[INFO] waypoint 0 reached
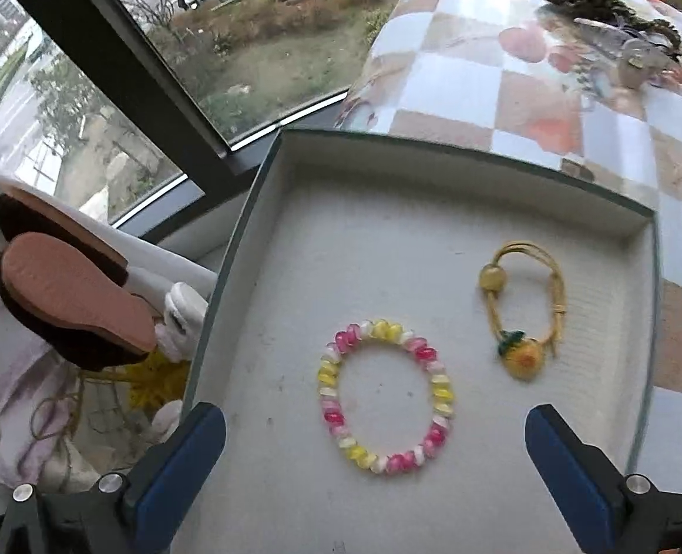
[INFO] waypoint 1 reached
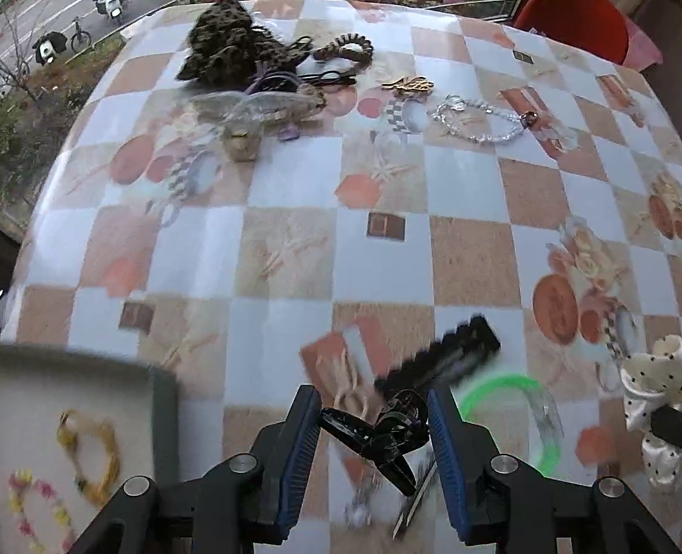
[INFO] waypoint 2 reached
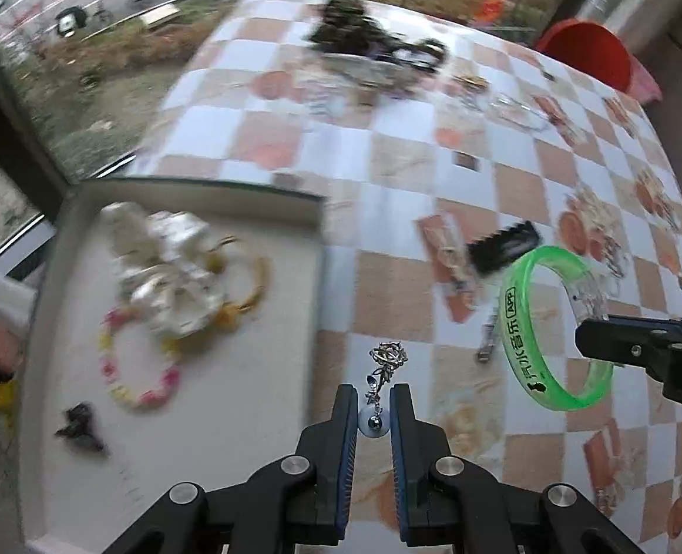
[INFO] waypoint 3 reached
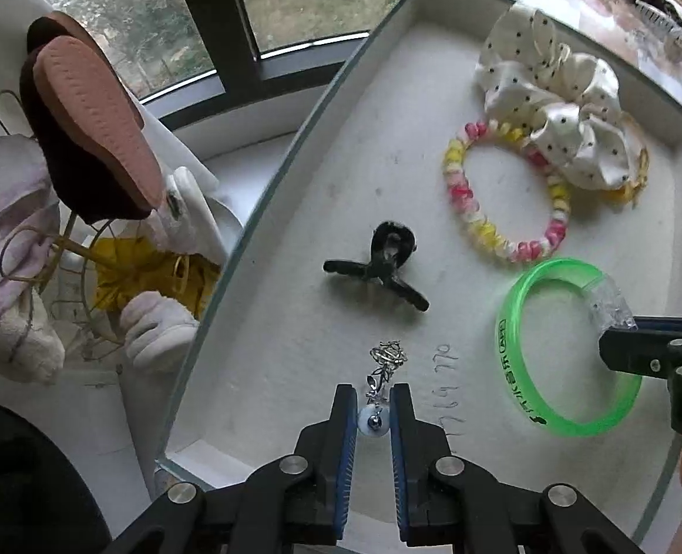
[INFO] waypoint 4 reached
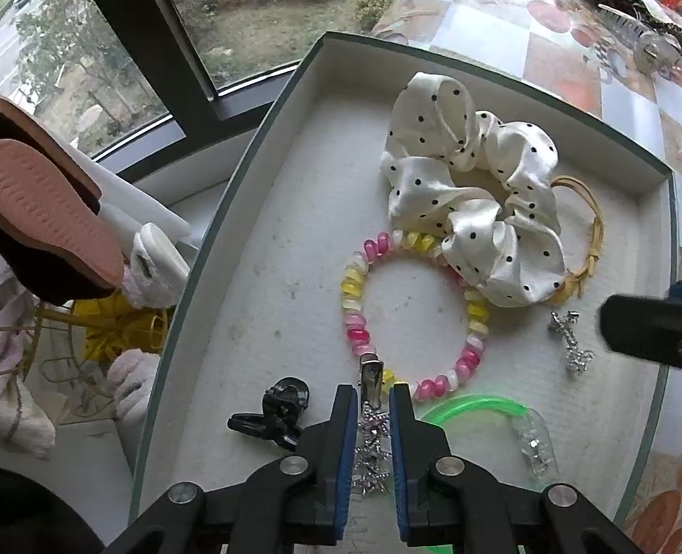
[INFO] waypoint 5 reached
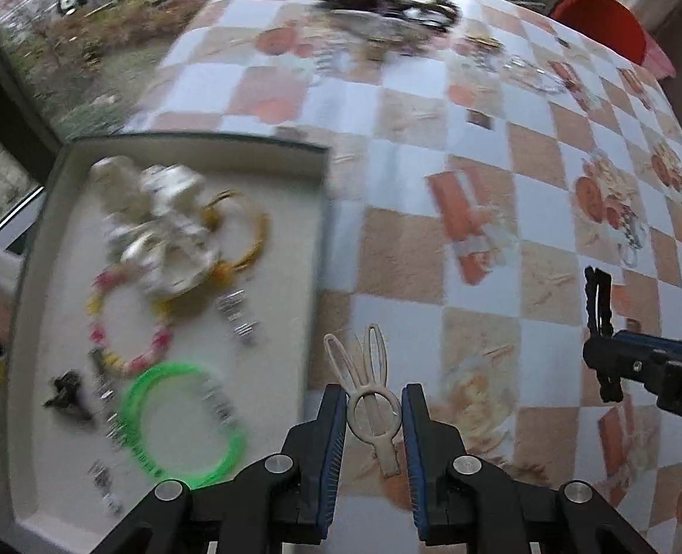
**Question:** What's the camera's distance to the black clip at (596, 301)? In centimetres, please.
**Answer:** 17.6

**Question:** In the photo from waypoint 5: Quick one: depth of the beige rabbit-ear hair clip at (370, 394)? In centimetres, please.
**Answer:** 12.2

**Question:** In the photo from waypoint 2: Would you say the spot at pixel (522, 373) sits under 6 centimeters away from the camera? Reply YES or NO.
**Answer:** NO

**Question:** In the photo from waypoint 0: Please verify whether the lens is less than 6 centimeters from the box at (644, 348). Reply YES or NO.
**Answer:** NO

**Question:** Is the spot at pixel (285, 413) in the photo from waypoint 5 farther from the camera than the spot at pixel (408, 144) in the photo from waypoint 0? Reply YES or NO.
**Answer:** YES

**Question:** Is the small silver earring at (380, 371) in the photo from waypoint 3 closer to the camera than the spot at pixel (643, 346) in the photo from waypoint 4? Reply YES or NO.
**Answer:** NO

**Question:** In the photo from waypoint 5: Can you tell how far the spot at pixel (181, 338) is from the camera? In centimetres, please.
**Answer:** 21.2

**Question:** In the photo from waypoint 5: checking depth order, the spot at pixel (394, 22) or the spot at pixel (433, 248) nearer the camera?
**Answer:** spot at pixel (433, 248)

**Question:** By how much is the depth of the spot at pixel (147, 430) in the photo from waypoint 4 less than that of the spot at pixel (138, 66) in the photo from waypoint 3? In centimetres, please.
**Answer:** 117.5

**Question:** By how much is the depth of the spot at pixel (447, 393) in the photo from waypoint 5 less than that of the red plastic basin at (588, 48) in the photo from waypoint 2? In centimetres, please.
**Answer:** 57.5

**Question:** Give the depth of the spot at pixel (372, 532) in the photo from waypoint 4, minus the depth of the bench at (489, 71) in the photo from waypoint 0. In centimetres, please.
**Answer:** -8.6

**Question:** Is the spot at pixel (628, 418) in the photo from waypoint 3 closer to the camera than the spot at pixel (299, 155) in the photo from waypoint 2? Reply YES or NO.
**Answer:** YES

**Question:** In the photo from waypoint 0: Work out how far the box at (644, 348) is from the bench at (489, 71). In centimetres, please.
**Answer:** 21.2

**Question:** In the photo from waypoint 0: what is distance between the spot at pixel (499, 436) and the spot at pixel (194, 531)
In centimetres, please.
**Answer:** 18.1

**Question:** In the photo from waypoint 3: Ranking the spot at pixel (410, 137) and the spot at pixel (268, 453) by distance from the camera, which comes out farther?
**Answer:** spot at pixel (410, 137)

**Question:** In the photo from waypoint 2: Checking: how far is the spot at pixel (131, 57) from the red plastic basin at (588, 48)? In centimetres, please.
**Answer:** 206.3

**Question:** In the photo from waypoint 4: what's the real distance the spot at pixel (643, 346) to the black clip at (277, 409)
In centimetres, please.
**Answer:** 13.2

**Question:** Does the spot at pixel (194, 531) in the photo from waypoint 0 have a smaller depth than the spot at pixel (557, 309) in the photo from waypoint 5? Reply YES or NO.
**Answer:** YES

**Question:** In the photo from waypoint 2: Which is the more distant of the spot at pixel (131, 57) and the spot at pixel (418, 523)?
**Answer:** spot at pixel (131, 57)

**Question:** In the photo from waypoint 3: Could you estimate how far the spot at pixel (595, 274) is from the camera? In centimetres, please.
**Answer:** 13.7

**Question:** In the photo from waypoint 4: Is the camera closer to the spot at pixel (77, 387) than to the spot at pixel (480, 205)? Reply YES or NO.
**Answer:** NO

